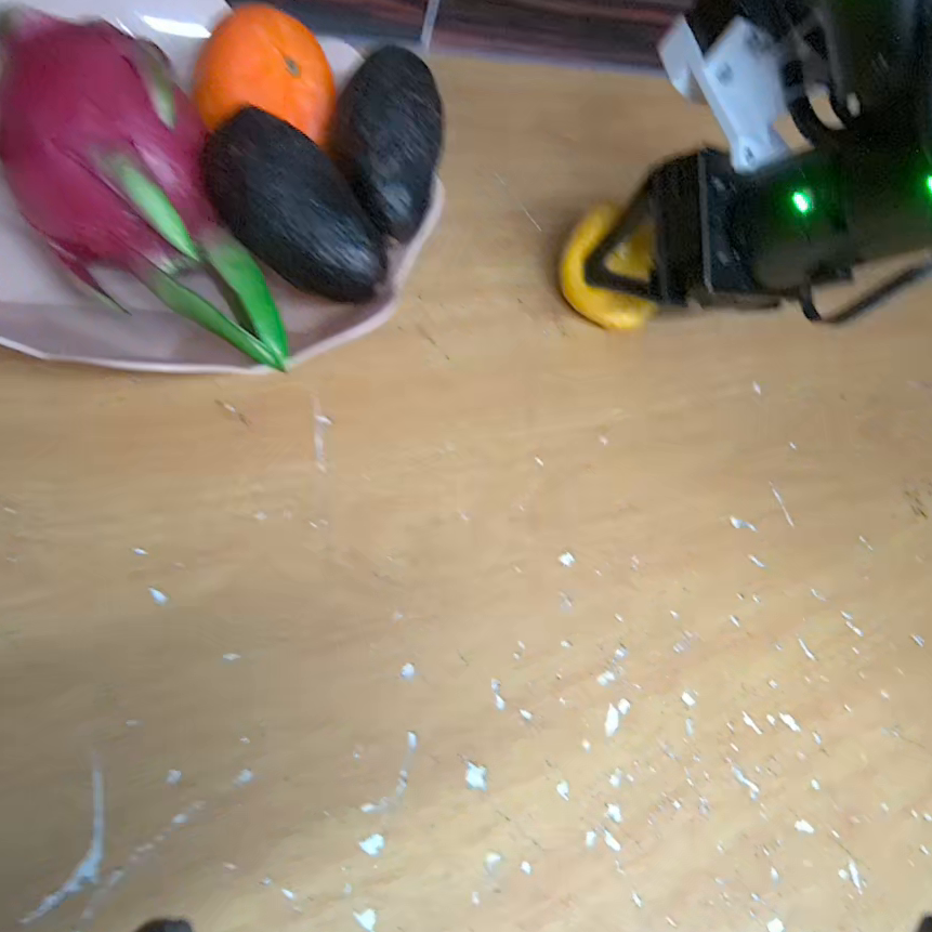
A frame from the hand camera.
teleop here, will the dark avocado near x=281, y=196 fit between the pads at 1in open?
Nope.

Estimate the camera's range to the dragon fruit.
11.0in.

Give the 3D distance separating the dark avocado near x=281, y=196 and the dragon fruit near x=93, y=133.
2.8in.

